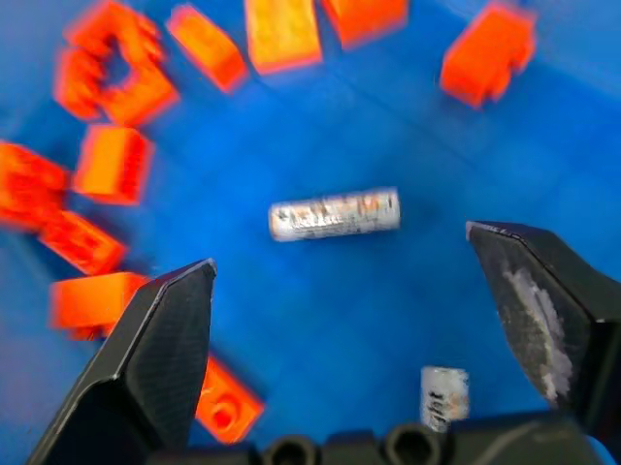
Prompt: How far away does the surface at 265,49 sit from the point where this was shot?
A: 179 mm B: 82 mm
Response: A

Prompt: The surface at 235,101 is how far from the camera?
A: 184 mm B: 287 mm
Response: A

Prompt: From where this photo was taken, how far away is the surface at 541,352?
A: 157 mm B: 74 mm C: 50 mm D: 108 mm
Response: B

Prompt: Estimate the distance from the camera to the surface at 504,85.
A: 744 mm B: 264 mm C: 444 mm D: 158 mm
Response: D

Prompt: Give me the range from the camera to the surface at 398,291.
A: 148 mm B: 256 mm
Response: A

